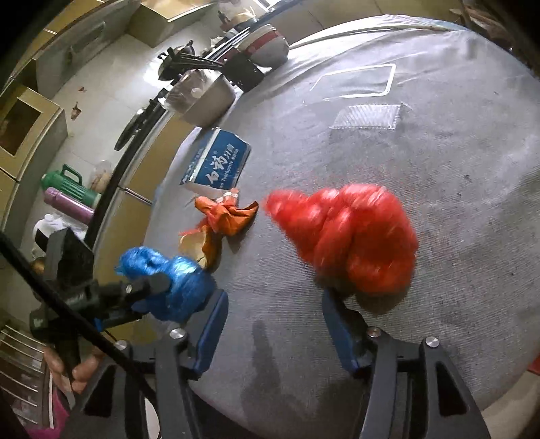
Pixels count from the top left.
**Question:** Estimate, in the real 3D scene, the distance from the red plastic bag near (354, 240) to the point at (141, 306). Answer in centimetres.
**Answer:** 22.2 centimetres

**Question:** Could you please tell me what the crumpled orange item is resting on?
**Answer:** The grey-covered table

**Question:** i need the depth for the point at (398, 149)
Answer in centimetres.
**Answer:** 12.6 centimetres

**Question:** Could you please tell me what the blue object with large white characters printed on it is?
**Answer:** A box

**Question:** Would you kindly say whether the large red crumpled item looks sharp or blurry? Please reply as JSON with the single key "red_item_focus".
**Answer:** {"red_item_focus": "blurry"}

